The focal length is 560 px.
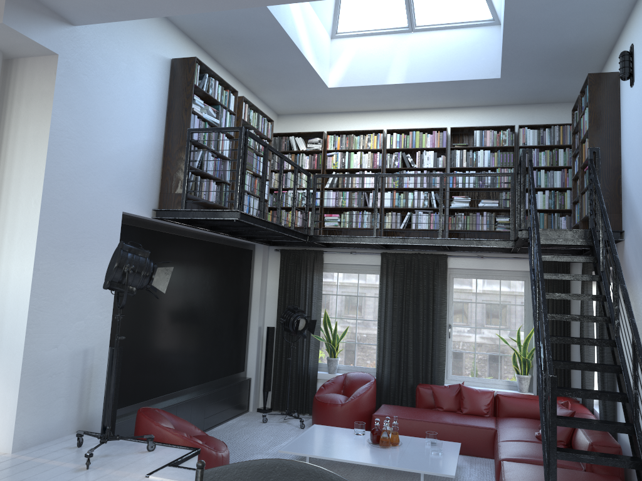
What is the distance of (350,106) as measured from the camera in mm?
8268

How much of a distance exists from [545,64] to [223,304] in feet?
16.3

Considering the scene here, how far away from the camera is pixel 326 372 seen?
8.08 meters

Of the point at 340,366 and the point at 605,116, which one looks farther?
the point at 340,366

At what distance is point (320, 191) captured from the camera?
750 centimetres

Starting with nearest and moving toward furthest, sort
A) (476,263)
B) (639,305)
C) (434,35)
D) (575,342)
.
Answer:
(575,342) < (639,305) < (434,35) < (476,263)

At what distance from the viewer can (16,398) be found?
4027 mm

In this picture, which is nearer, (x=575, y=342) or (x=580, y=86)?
(x=575, y=342)

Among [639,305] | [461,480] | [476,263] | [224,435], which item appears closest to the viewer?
[639,305]

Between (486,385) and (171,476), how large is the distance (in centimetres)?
508

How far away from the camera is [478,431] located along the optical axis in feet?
20.9

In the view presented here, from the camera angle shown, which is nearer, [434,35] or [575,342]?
[575,342]

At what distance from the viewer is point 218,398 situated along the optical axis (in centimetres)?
712

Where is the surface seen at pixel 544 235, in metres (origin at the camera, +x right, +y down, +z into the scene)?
(2.21, 0.17, 5.50)

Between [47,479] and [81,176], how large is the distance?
2.30 meters

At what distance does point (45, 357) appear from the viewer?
4.27 metres

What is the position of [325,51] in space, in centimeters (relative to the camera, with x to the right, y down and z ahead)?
(6, -222, 739)

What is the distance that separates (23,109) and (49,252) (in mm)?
1152

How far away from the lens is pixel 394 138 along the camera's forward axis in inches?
314

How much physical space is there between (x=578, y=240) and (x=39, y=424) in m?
4.91

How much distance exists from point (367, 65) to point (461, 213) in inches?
93.4

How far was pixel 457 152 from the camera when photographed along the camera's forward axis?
770 cm

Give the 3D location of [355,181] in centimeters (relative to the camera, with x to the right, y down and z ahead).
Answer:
(50, -54, 807)
